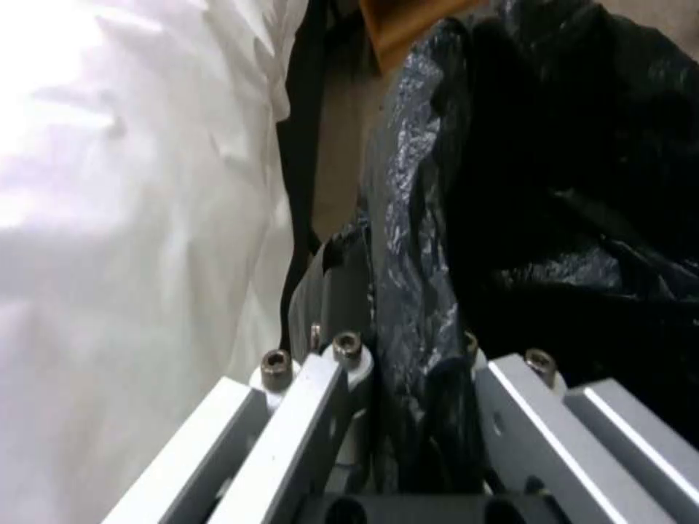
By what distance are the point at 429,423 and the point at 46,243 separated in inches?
7.72

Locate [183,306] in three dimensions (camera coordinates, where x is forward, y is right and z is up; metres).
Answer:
(0.229, -0.106, -0.023)

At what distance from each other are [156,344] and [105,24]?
0.180 m

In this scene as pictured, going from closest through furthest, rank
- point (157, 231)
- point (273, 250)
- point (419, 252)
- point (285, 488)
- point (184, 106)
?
point (285, 488), point (419, 252), point (157, 231), point (184, 106), point (273, 250)

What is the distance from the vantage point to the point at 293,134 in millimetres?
633

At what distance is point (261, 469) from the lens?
6.6 cm

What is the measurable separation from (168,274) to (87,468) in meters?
0.089

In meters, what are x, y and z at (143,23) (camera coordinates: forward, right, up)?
(0.274, -0.159, 0.137)

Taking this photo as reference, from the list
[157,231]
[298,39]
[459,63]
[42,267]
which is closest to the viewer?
[459,63]

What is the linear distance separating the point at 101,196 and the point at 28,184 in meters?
0.031

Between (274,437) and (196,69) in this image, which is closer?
(274,437)

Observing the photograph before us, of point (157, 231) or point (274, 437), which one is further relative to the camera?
point (157, 231)

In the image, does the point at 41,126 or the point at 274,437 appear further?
the point at 41,126

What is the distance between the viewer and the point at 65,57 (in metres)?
0.223

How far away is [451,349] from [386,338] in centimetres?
1.9

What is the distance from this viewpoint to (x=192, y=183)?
0.258 m

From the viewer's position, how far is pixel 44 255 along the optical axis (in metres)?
0.175

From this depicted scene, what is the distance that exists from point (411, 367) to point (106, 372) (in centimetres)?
17.0

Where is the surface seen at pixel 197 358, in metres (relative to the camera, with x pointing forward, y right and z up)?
(0.233, -0.099, -0.049)

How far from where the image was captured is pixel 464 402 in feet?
0.289

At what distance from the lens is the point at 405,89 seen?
125mm

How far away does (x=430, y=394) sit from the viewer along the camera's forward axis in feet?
0.287

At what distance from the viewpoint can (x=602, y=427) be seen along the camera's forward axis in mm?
76
